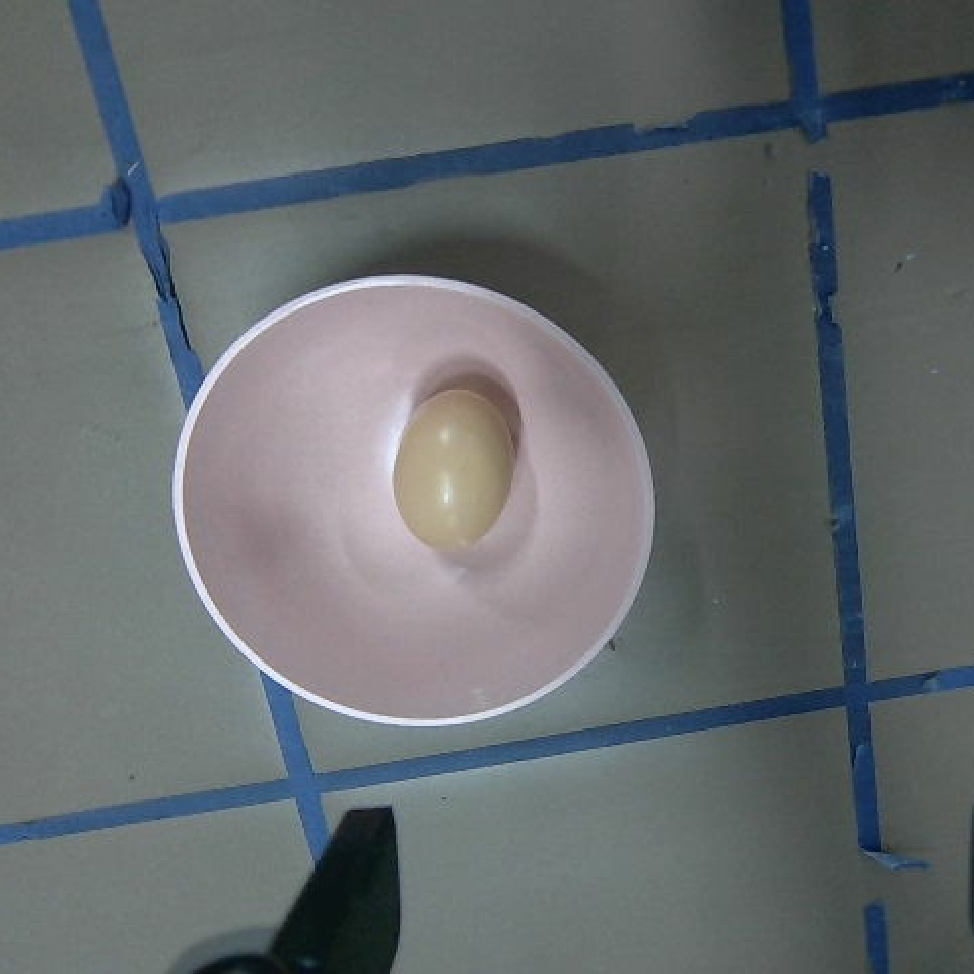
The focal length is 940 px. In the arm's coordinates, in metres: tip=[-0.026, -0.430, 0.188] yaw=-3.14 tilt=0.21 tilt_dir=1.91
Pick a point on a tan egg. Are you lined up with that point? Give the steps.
Tan egg: pixel (451, 477)
Spot straight below the gripper: (606, 516)
Error right in the image ≈ -0.051 m
Error up in the image ≈ 0.014 m
Image right, in the arm's axes = (cos(yaw), sin(yaw)) = (cos(-3.14), sin(-3.14)) = (-1.000, -0.002)
Image up, in the arm's axes = (-sin(yaw), cos(yaw)) = (0.002, -1.000)
Move = error right * image right + error up * image up = -0.051 * (-1.000, -0.002) + 0.014 * (0.002, -1.000) = (0.051, -0.014) m
Target = tip + move = (-0.026, -0.430) + (0.051, -0.014) = (0.025, -0.444) m
Distance to move = sqrt(0.051^2 + (-0.014)^2) = 0.053 m
Lined up (within 0.02 m)? 0.053 >= 0.02, so no
